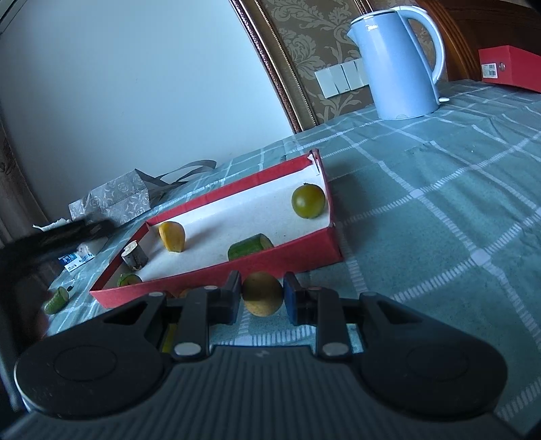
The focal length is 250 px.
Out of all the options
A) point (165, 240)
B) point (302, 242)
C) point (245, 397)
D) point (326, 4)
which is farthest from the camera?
point (326, 4)

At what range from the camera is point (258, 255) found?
192 mm

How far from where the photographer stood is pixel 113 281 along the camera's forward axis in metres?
0.314

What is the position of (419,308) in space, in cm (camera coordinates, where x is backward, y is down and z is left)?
(-12.5, 5.7, -9.7)

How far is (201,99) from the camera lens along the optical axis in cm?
73.9

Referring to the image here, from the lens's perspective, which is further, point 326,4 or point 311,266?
point 326,4

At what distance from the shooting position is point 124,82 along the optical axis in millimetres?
709

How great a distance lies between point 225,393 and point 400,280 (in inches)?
5.88

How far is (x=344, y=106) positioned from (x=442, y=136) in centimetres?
45.9

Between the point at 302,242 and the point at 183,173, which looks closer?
the point at 302,242

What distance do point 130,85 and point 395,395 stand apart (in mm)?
969

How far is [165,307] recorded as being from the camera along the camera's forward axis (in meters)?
0.084

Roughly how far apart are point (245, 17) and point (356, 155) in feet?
1.850

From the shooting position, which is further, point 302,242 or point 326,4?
point 326,4

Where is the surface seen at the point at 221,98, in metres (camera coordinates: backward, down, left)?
(-0.737, -0.373, 0.127)

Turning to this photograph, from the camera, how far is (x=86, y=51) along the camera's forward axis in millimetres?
638

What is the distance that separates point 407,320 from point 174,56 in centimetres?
88.5

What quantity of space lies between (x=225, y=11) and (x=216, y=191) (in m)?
0.647

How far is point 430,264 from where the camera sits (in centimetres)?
14.7

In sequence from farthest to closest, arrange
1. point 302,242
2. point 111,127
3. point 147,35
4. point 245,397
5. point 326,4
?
point 111,127, point 147,35, point 326,4, point 302,242, point 245,397

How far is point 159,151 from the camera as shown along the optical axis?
2.696 ft

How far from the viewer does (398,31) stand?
339mm

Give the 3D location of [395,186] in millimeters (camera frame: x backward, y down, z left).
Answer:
(-247, -32, -146)
